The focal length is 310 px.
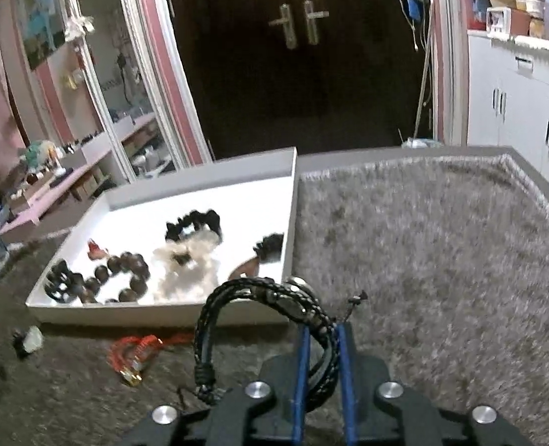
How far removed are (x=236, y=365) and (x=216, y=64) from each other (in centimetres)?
181.0

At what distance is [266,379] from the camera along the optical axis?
0.09 meters

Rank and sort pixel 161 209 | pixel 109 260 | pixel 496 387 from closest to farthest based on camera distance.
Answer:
pixel 496 387, pixel 109 260, pixel 161 209

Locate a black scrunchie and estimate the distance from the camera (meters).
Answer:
(192,223), 0.340 meters

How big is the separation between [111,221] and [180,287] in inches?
9.59

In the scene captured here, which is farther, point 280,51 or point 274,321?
point 280,51

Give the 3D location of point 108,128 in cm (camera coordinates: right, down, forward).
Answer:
(-99.7, -57.2, 156.1)

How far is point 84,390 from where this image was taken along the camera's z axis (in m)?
0.21

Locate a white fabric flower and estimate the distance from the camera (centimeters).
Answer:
(182, 268), 28.1 centimeters

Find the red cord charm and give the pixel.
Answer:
[138,352]

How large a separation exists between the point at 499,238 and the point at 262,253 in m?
0.22

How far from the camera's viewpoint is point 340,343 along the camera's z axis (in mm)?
103

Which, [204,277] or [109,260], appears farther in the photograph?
[109,260]

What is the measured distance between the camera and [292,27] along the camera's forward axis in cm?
145.1

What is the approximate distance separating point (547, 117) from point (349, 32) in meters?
1.15

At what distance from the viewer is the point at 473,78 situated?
1.11 metres

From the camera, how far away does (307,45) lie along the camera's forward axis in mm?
1505

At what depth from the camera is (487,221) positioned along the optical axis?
250mm

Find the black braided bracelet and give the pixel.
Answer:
[267,302]

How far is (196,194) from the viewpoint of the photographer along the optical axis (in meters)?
0.42

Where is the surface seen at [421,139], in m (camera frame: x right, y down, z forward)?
(0.893, -0.544, 1.696)
